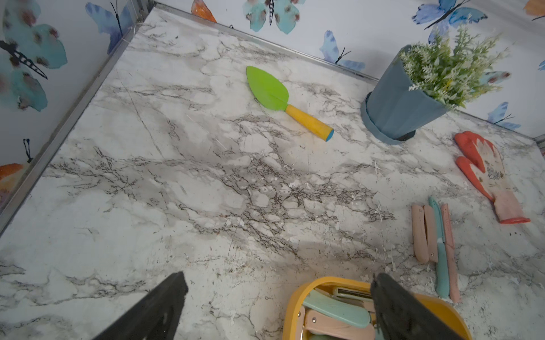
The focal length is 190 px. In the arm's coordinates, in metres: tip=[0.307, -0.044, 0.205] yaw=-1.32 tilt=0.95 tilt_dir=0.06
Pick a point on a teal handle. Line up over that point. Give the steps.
Teal handle: pixel (443, 286)
Going straight down, the gripper lands at: (240, 276)
Error right in the picture ≈ 0.343 m
Error up in the picture ≈ -0.017 m
Picture right, in the arm's axes = (cos(yaw), sin(yaw)) = (cos(-1.32), sin(-1.32)) = (0.248, -0.969)
Picture up, in the arm's axes = (-sin(yaw), cos(yaw)) = (0.969, 0.248)
Move = error right * picture right + error up * picture up = 0.343 * (0.248, -0.969) + (-0.017) * (0.969, 0.248) = (0.069, -0.337) m
Goal = tip + move = (0.307, -0.044) + (0.069, -0.337) = (0.376, -0.381) m
Distance to move = sqrt(0.069^2 + (-0.337)^2) = 0.344 m
Lined up already (within 0.02 m)? 0.344 >= 0.02, so no
